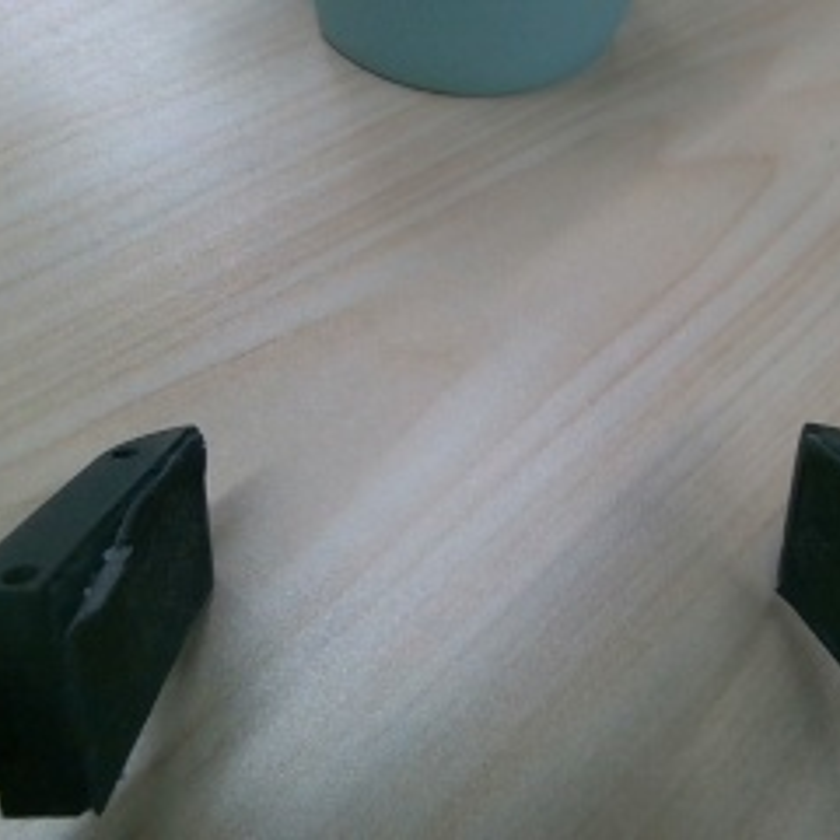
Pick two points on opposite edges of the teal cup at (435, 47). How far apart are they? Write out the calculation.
Real size ≈ 5.4 cm
Edges: (337, 47), (603, 47)
Apparent size = 603 − 337 = 266 px
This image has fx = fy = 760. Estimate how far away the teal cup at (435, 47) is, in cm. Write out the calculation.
Depth = focal length × real size ÷ apparent size = 760 × 5.4 ÷ 266 = 15.4 cm
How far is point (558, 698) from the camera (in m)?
0.097
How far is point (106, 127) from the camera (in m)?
0.142
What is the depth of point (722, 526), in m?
0.110
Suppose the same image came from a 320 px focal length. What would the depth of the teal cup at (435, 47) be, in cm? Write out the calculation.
Depth = focal length × real size ÷ apparent size = 320 × 5.4 ÷ 266 = 6.5 cm
